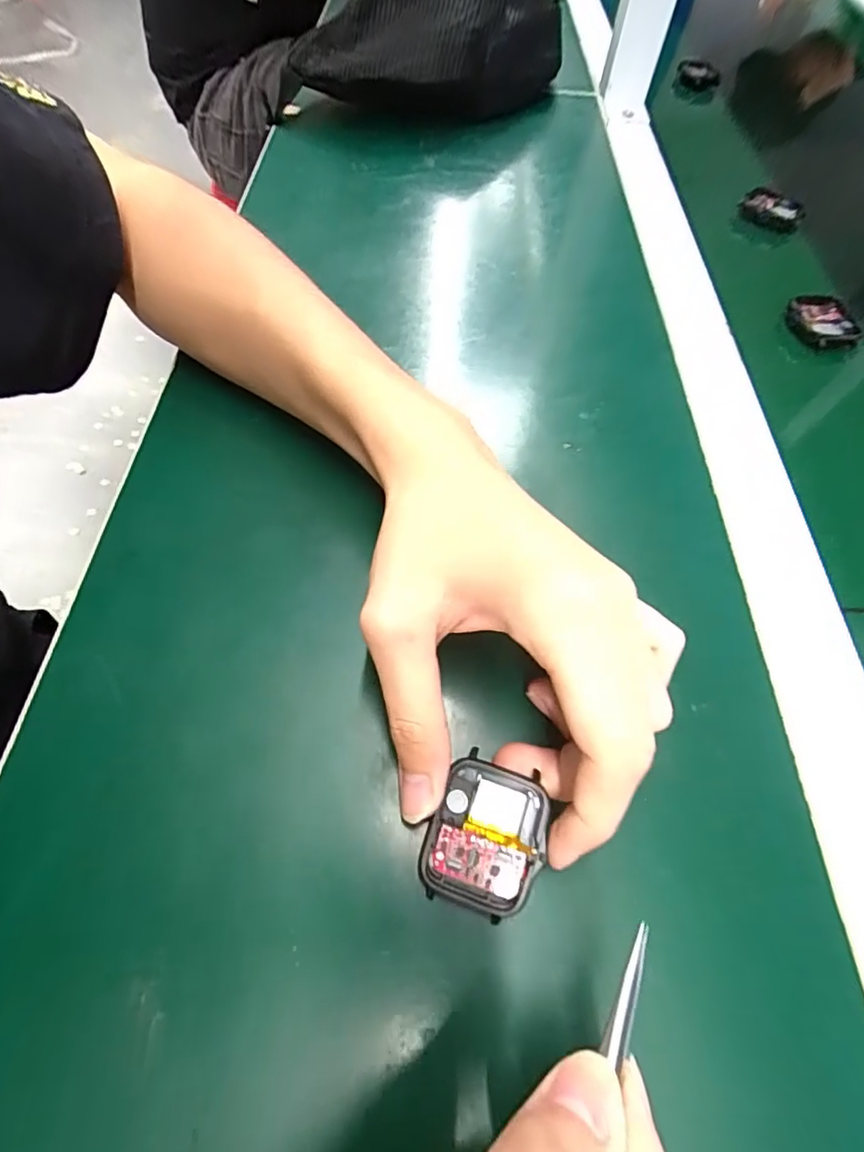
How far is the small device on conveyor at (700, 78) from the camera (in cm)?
53.8
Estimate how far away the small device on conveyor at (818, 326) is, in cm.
34.3
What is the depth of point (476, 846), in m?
0.175
